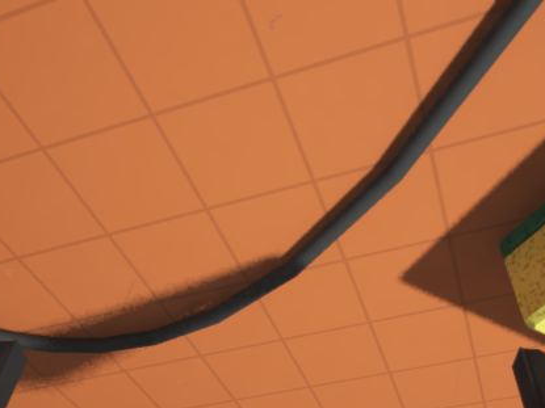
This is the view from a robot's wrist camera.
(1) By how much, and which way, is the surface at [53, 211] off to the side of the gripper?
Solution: left 67 mm
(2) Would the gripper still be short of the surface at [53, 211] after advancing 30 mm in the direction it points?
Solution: yes
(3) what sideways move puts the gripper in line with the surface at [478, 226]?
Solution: right 59 mm
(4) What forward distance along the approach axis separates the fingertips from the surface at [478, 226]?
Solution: about 57 mm
